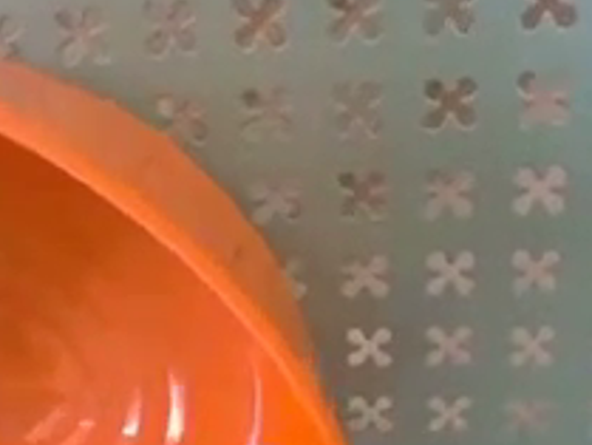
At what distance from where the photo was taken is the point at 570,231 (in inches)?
10.43

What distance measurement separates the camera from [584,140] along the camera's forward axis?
0.839 ft

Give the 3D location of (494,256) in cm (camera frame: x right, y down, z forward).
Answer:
(5.8, 1.0, 27.0)

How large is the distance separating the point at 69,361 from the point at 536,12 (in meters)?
0.148

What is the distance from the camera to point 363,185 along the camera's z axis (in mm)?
267

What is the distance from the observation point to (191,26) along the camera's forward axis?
10.17 inches

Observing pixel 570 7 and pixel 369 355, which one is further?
pixel 369 355

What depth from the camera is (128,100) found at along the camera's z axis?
26.7 cm

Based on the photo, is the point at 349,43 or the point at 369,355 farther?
the point at 369,355

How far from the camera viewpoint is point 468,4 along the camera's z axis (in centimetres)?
24.8

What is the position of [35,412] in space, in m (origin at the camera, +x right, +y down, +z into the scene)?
(-0.063, 0.046, 0.217)

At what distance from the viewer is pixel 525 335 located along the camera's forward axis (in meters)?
0.278

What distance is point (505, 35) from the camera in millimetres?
249

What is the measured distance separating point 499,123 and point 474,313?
5.8cm

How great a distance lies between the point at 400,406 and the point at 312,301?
0.046 metres

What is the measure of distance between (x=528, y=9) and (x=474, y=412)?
0.401 ft

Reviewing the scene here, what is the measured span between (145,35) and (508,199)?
0.111m

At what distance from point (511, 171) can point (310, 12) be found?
7.0cm

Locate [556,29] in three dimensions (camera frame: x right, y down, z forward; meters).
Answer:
(0.067, -0.049, 0.247)

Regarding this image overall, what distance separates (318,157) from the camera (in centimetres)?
26.6
